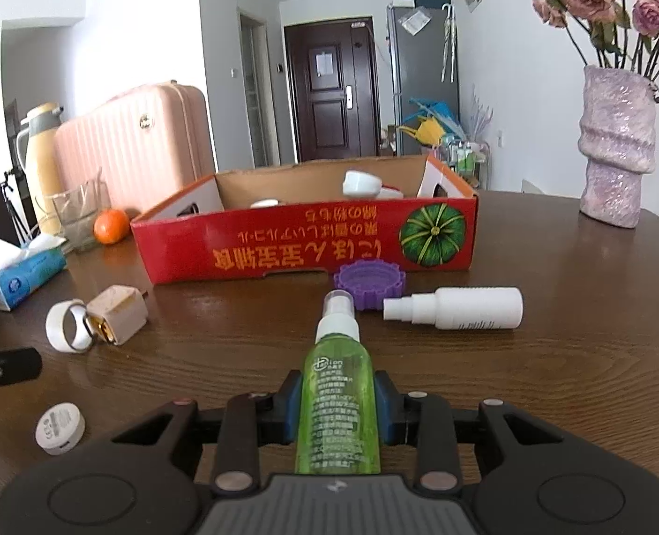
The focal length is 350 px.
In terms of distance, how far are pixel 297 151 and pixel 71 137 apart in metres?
4.456

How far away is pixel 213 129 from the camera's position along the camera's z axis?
2599 mm

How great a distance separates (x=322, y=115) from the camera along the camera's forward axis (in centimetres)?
442.2

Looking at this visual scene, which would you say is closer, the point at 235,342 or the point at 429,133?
the point at 235,342

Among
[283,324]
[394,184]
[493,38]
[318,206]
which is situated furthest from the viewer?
[493,38]

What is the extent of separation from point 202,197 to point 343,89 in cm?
441.1

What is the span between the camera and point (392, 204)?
277 millimetres

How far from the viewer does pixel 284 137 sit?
13.888 feet

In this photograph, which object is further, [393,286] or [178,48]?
[178,48]

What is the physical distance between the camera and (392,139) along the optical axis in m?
3.743

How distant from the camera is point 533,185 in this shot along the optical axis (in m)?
1.212

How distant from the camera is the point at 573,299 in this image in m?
0.246

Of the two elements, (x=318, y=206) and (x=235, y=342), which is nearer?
(x=235, y=342)

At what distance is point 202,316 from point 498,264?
0.905 ft

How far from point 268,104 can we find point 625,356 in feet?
13.615

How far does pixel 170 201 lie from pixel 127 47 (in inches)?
123.23

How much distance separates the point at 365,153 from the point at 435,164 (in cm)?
440.0

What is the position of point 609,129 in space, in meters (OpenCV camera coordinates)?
(0.387, -0.206, 0.343)

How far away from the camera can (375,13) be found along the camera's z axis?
11.838ft

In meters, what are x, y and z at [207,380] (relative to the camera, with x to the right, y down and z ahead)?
(-0.079, 0.071, 0.206)

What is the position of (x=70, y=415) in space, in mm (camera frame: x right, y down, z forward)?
(-170, 91, 165)

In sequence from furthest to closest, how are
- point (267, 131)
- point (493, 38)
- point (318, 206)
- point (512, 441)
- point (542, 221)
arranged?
point (267, 131), point (493, 38), point (542, 221), point (318, 206), point (512, 441)

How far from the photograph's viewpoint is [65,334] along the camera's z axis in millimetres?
219
